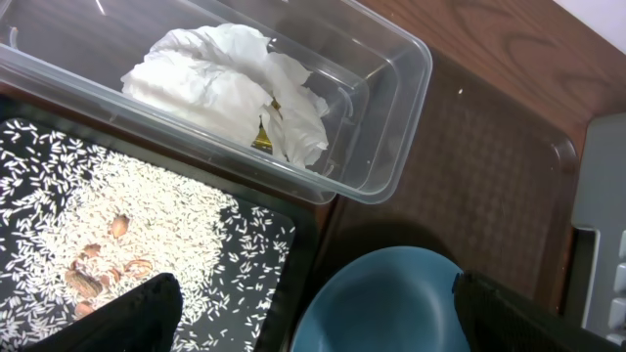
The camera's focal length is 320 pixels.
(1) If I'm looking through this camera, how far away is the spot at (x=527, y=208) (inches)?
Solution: 15.6 inches.
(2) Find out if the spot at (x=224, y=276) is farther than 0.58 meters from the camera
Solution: No.
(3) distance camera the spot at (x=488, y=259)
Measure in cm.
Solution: 37.1 centimeters.
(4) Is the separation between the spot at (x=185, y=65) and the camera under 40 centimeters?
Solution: Yes.
